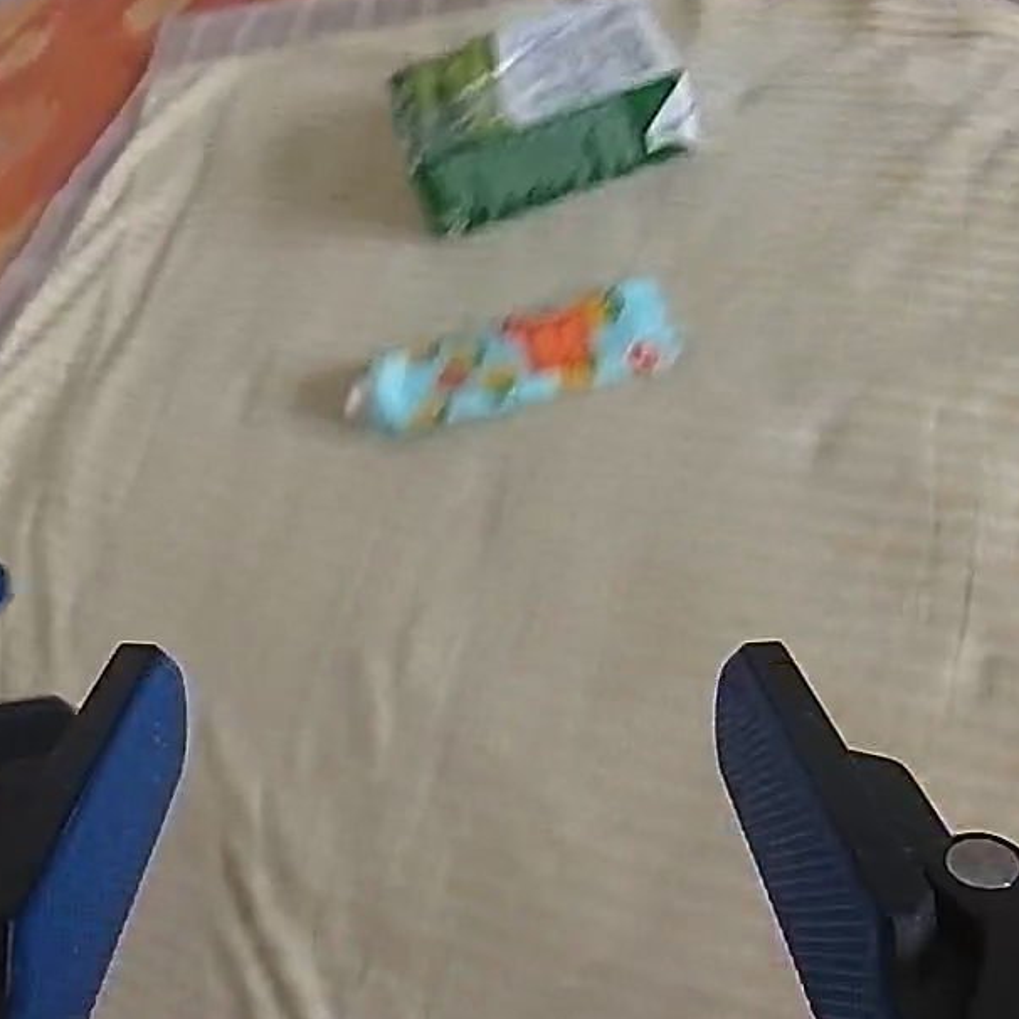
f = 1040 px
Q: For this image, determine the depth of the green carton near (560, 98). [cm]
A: 36.1 centimeters
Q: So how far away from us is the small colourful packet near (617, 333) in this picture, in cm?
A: 33.7 centimeters
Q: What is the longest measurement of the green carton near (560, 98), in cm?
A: 10.5 centimeters
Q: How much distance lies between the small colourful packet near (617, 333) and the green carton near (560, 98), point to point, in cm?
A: 9.1 centimeters
